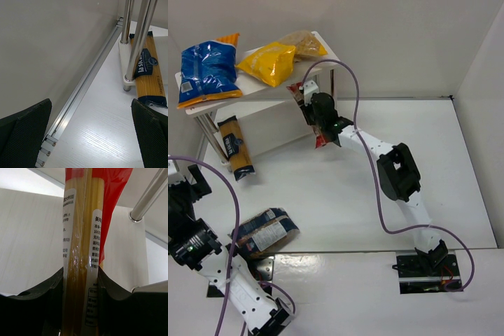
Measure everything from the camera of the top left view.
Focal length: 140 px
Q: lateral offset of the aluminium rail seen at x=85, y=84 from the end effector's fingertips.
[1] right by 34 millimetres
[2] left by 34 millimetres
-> 2
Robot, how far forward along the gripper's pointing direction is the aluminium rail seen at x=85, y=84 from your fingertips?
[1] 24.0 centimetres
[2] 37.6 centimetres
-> 1
